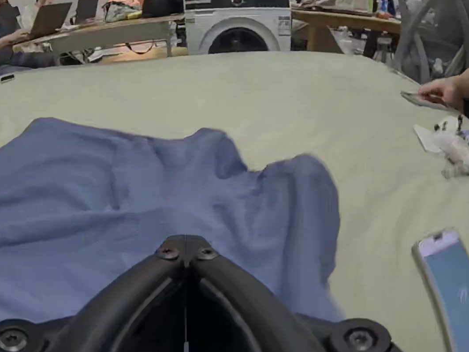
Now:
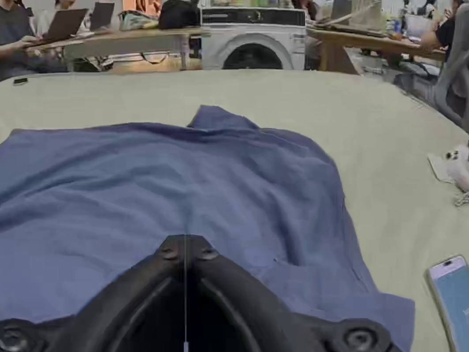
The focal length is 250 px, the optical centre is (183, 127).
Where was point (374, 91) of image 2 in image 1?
[360, 69]
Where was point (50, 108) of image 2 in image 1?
[37, 103]
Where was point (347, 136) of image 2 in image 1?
[333, 113]
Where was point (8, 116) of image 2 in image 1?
out of view
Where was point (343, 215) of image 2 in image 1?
[326, 189]
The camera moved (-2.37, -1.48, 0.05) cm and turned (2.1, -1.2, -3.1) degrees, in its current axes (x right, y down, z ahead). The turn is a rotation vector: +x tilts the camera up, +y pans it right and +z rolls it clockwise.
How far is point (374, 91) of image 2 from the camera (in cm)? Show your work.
Same point in image 1: (360, 69)
Lens distortion: too large to triangulate
Estimated depth ~ 75.2 cm
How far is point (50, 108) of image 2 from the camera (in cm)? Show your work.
Same point in image 1: (37, 103)
Lens distortion: too large to triangulate
Estimated depth ~ 69.3 cm
